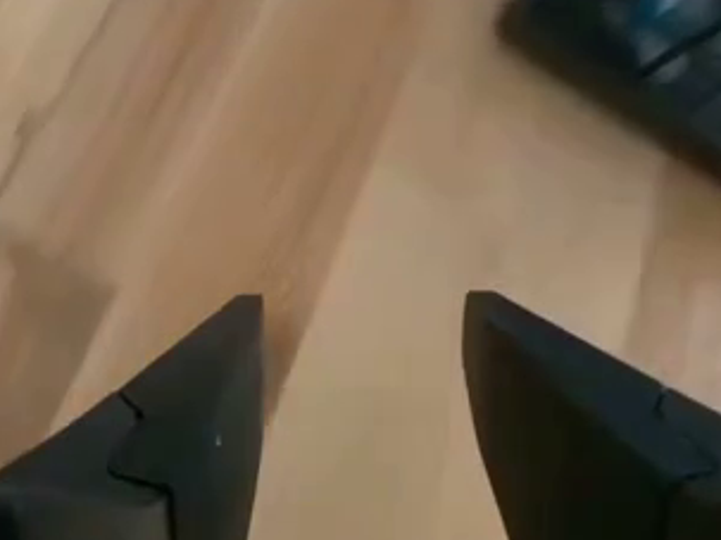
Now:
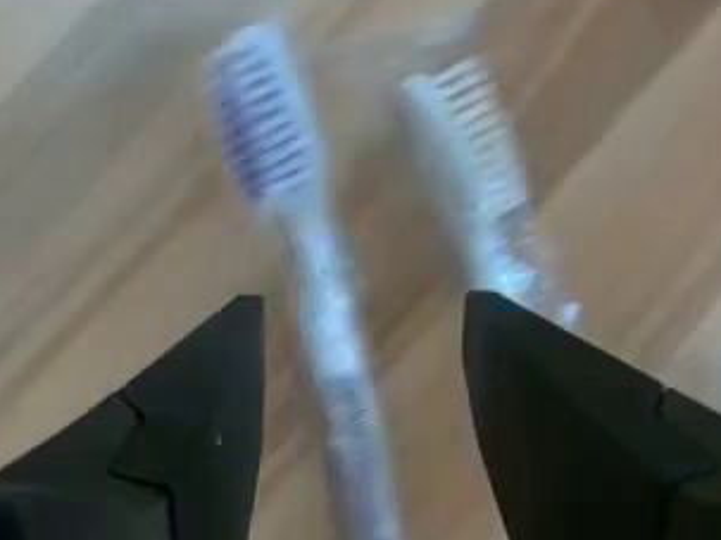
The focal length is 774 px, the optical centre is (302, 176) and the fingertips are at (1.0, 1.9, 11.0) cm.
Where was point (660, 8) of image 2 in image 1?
[54, 328]
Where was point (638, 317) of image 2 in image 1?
out of view
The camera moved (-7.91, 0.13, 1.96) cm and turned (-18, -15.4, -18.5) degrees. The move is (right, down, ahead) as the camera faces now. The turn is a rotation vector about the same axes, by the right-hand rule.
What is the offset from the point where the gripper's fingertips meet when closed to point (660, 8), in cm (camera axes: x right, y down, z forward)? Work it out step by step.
In image 1: (54, 328)
Lens distortion: small
With the camera's turn undone = (54, 328) rotated by (18, 15.4, 18.5) degrees = (273, 34)
Disparity in x = 273 - 660 = -387 px
Pixels from centre = 273 - 302 = -29 px
Depth = (focal length · move right - pixels from centre · move ahead) / disparity = (774 · (-7.91) - (-29) · 1.96) / (-387) = (-6122.34 - (-56.84)) / (-387) = -6065.5 / (-387) = 15.7 cm
Right of the camera = (x - centre x) · depth / focal length = (660 - 302) · 15.7 / 774 = 7.3 cm
Down from the camera = (y - centre y) · depth / focal length = (8 - 176) · 15.7 / 774 = -3.4 cm
From the fingertips = (right, down, depth) - fingertips = (7.3, -3.4, 15.7) - (1.0, 1.9, 11.0) = (6.3, -5.3, 4.7) cm
Between the fingers? no
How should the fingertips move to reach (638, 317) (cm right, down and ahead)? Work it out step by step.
In image 1: out of view, so can't triangulate
Estimated depth ≈ 16.0 cm
Right of the camera = (x - centre x) · depth / focal length = (638 - 302) · 16.0 / 774 = 6.9 cm
Down from the camera = (y - centre y) · depth / focal length = (317 - 176) · 16.0 / 774 = 2.9 cm
From the fingertips = (right, down, depth) - fingertips = (6.9, 2.9, 16.0) - (1.0, 1.9, 11.0) = (5.9, 1.0, 5.0) cm
Between the fingers? no
